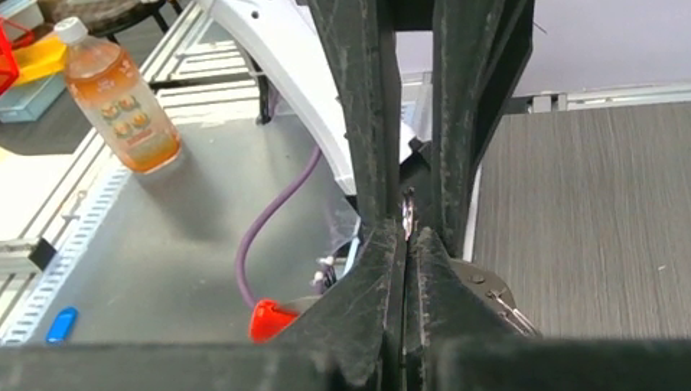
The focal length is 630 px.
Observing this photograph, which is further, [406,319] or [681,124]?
[681,124]

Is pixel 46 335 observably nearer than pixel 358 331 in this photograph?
No

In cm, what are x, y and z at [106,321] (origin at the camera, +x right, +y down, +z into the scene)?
(-24.4, 12.9, 68.4)

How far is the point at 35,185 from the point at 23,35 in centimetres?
188.9

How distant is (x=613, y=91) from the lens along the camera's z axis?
2.342 feet

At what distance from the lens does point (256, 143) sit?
0.819 m

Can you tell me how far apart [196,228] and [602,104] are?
488mm

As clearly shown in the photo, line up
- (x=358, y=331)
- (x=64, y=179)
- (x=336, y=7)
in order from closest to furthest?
(x=358, y=331) → (x=336, y=7) → (x=64, y=179)

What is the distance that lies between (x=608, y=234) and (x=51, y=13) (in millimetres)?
3281

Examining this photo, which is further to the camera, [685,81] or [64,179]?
[64,179]

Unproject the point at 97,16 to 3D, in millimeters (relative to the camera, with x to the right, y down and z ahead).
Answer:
(-570, -418, 1503)

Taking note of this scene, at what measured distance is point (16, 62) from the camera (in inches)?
117.14

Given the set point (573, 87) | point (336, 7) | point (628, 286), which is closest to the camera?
point (336, 7)

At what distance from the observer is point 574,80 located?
75.4 cm

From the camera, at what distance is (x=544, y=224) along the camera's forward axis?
0.587 m

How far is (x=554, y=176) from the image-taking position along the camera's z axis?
0.625 meters

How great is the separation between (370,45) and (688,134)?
0.579 meters

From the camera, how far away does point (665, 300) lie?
19.52 inches

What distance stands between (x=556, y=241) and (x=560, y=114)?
181 mm

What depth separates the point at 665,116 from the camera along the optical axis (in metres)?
0.633

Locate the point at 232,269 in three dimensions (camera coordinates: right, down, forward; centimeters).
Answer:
(-11.5, 7.6, 67.7)

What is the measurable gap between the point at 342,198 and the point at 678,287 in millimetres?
355

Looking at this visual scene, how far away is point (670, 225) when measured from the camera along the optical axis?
54.2cm
